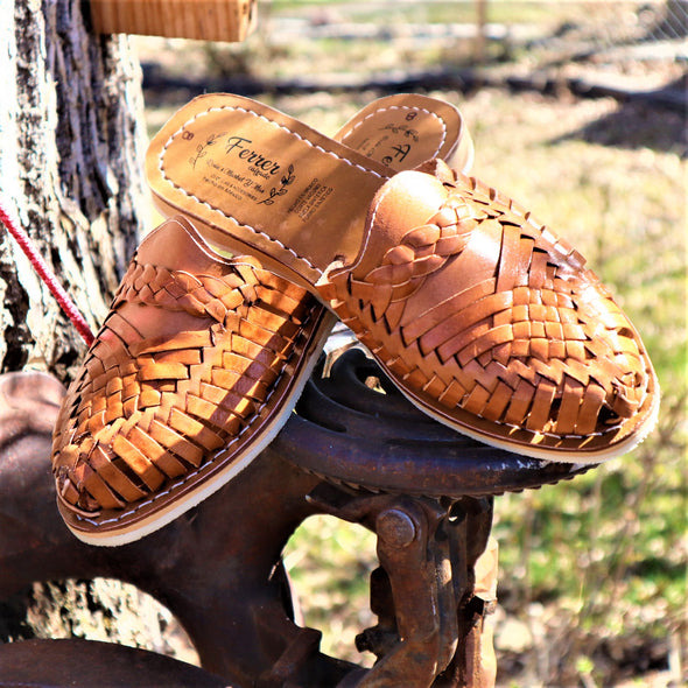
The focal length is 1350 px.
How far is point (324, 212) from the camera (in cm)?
71.3
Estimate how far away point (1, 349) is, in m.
0.760
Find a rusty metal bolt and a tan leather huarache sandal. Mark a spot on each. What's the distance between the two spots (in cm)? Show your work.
Rusty metal bolt: pixel (395, 528), depth ≈ 60.7 cm
Tan leather huarache sandal: pixel (420, 280), depth ≈ 60.8 cm
Offset across the image ≈ 11.2 cm
Depth offset = 60.8 - 60.7 = 0.1 cm
Straight-line distance = √(offset across the image² + depth offset²) = √(11.2² + 0.1²) = 11.2 cm
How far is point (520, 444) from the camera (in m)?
0.598
